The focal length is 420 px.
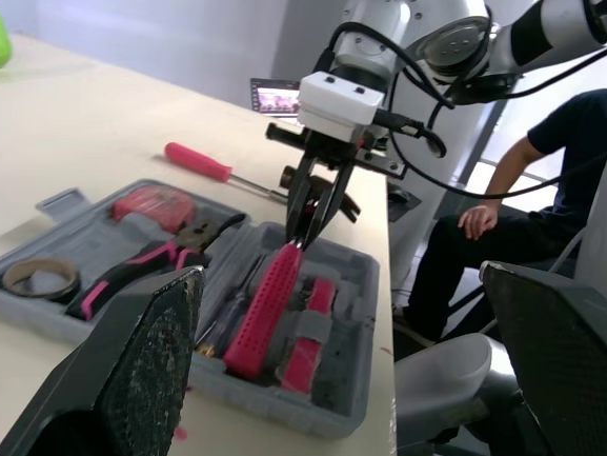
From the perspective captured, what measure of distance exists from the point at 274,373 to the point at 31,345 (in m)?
0.142

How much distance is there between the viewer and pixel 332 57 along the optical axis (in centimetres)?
30.4

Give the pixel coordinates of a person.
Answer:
(494,216)

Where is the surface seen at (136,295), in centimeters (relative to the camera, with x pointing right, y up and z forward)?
(-3.0, -1.2, 7.4)

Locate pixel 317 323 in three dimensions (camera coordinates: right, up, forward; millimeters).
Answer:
(9, -64, 276)

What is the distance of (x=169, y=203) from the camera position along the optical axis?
1.212 ft

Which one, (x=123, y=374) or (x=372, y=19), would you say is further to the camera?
(x=372, y=19)

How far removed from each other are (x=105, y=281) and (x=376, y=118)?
199 mm

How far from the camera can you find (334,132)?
27.9cm

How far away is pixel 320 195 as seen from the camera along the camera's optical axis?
32.6 cm

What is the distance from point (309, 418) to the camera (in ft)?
0.715

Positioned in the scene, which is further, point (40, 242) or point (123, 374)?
point (40, 242)

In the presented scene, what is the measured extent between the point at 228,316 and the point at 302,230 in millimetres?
94

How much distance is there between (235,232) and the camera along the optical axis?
0.351 meters

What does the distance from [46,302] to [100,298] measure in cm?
2.8

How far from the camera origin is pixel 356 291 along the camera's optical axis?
33.7cm

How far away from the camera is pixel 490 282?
10.2 centimetres
